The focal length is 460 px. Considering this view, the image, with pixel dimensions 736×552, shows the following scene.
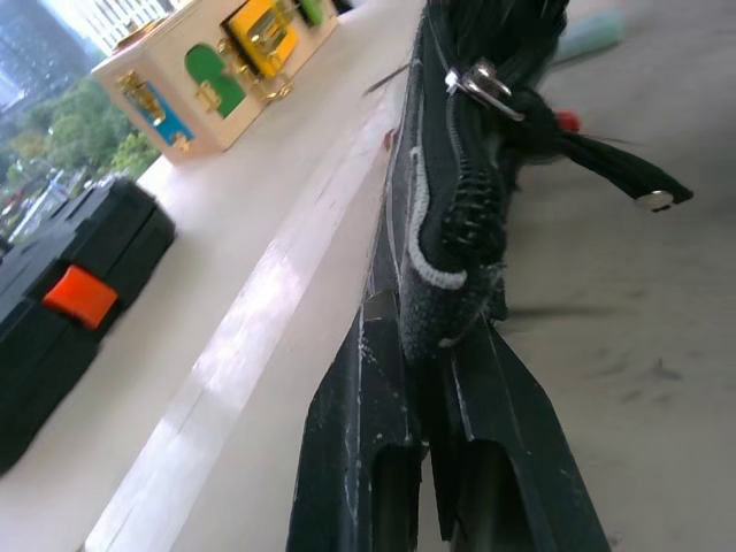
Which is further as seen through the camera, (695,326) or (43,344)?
(43,344)

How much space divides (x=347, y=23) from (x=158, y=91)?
10.21 inches

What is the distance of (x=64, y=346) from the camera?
0.874ft

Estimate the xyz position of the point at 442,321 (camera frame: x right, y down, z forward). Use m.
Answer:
(0.010, 0.006, 0.062)

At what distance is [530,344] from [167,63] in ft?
1.297

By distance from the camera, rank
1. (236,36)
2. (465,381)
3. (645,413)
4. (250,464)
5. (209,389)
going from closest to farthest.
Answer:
(465,381), (645,413), (250,464), (209,389), (236,36)

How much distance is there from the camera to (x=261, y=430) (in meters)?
0.187

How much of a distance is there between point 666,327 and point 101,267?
307mm

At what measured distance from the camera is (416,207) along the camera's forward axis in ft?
0.212

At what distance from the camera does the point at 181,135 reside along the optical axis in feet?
1.480

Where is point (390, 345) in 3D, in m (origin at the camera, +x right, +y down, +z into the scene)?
(0.003, 0.010, 0.070)

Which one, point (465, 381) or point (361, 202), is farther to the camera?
point (361, 202)

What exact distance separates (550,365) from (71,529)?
0.214 metres

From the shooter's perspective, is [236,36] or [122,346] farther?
[236,36]

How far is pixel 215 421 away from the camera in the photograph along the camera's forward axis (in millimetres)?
202

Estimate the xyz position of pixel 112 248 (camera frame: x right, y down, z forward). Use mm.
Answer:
(-171, -20, 302)

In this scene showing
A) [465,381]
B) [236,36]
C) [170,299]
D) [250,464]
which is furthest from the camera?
[236,36]

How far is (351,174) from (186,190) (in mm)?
201

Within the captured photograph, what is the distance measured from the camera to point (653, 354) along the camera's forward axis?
5.38 inches

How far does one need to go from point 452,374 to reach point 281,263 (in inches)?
8.16

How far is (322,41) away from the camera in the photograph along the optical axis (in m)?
0.550

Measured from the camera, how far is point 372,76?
1.299ft

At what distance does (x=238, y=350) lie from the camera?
0.750 ft
